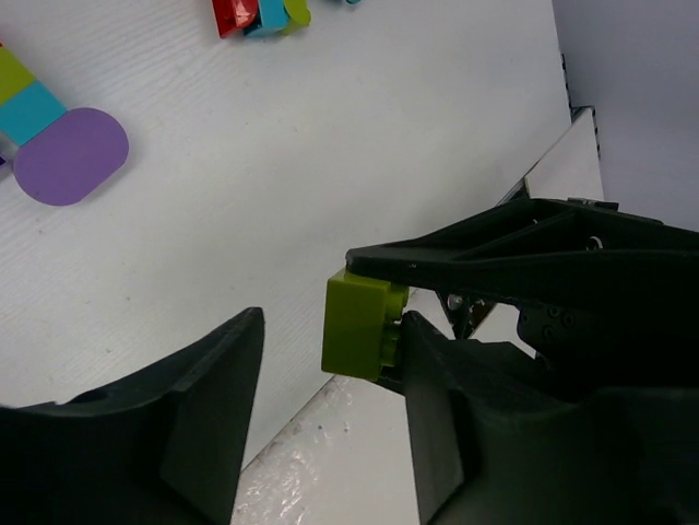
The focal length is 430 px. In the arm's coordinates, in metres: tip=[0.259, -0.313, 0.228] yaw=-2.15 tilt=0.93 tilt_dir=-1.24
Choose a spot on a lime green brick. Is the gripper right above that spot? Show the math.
Lime green brick: at (365, 306)
Spot straight below the gripper: (329, 318)
Offset right in the image ≈ -0.001 m
Offset up in the image ≈ 0.009 m
Image right, in the arm's axes = (cos(yaw), sin(yaw)) = (cos(-2.15), sin(-2.15)) = (-0.547, -0.837)
Image up, in the arm's axes = (-sin(yaw), cos(yaw)) = (0.837, -0.547)
Move = offset right · image right + offset up · image up = -0.001 · (-0.547, -0.837) + 0.009 · (0.837, -0.547) = (0.008, -0.004) m
New position = tip + move = (0.259, -0.313) + (0.008, -0.004) = (0.267, -0.317) m
Distance to move = √(0.008² + (-0.004)²) = 0.009 m
Lined up (within 0.02 m)? 0.009 < 0.02, so yes
